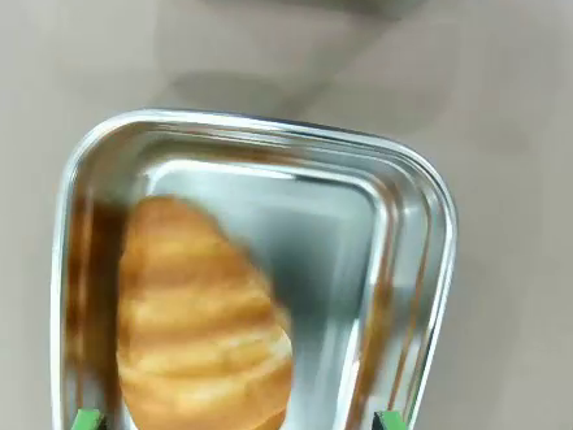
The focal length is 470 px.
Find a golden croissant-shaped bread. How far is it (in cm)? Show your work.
Position in the image: (204, 352)
Endpoints: (117, 357), (291, 362)
Apparent size = sqrt((291 - 117)^2 + (362 - 357)^2) = 174 px
Real size: about 6.6 cm
Depth = focal length * real size / apparent size = 470 * 6.6 / 174 = 17.8 cm
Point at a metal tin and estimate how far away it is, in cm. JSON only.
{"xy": [341, 213], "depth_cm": 18.6}
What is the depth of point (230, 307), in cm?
16.7
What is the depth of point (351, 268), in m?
0.191
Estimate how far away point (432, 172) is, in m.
0.127
